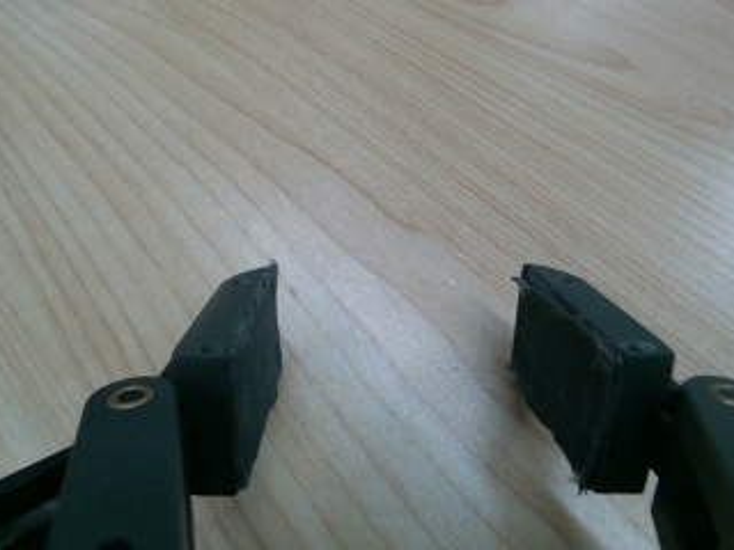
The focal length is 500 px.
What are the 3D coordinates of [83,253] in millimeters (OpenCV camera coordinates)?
(-73, -6, 126)

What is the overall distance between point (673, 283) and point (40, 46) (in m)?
0.21

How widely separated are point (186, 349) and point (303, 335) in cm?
4.9

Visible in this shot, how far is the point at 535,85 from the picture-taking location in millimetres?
154

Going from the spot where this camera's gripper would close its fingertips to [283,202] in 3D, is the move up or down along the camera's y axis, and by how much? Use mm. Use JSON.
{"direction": "up", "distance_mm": 26}

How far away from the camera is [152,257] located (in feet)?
0.41

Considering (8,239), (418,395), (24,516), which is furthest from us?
(8,239)

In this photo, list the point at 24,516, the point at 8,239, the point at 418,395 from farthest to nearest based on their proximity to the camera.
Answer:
the point at 8,239
the point at 418,395
the point at 24,516

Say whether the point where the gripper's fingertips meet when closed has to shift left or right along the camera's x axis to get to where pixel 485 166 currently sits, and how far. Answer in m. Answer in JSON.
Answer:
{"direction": "right", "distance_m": 0.026}

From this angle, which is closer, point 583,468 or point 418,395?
point 583,468

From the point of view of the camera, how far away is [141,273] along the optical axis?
12.3cm

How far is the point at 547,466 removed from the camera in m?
0.10

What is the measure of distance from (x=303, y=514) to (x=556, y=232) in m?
0.09

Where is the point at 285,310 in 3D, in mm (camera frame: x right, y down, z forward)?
(-19, 8, 117)

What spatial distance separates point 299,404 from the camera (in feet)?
0.35

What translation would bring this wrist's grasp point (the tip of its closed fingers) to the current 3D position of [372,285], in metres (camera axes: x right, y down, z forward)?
(-0.005, -0.004, 0.007)

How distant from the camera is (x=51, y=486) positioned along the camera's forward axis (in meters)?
0.06

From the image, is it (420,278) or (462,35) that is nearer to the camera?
(420,278)

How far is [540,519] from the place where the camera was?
0.09 metres

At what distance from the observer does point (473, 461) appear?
99mm

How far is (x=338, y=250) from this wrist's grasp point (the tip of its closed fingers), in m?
0.02

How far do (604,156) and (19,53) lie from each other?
0.631 ft

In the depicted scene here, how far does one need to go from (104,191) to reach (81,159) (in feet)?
0.05

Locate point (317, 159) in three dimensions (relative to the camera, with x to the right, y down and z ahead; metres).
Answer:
(-0.014, -0.033, 0.141)

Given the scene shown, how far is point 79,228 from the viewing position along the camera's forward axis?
0.13 metres

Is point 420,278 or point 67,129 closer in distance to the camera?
point 420,278

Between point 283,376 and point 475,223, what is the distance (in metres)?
0.06
